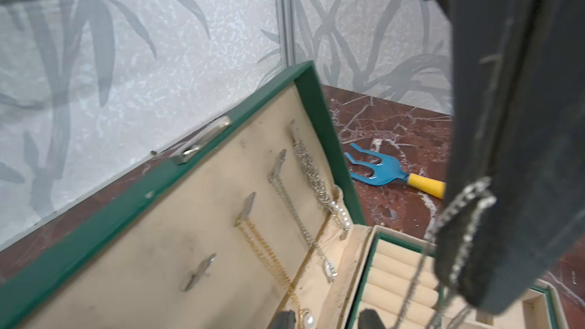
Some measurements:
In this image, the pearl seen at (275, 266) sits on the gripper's left.
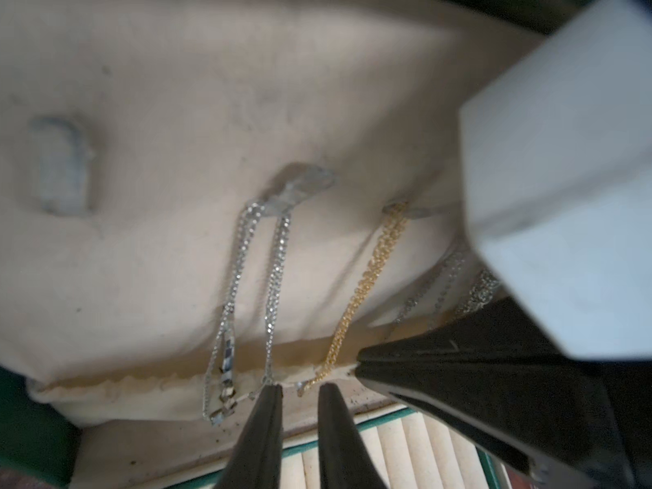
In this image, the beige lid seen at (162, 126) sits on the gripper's left.
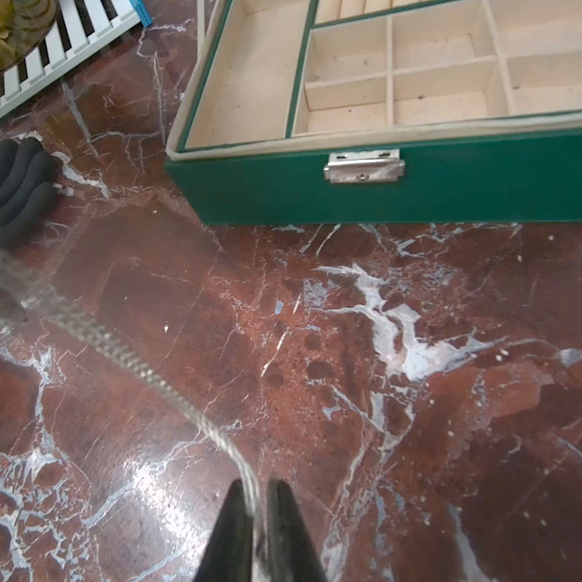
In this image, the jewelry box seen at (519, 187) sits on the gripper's right.
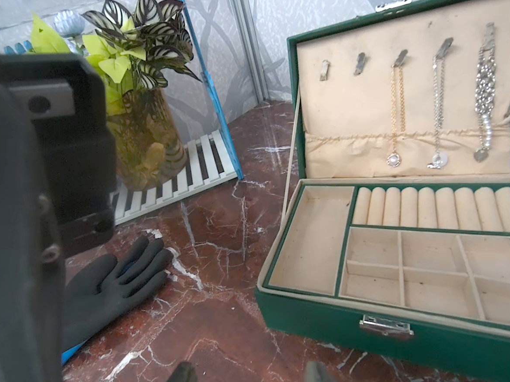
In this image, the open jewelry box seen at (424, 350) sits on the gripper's right.
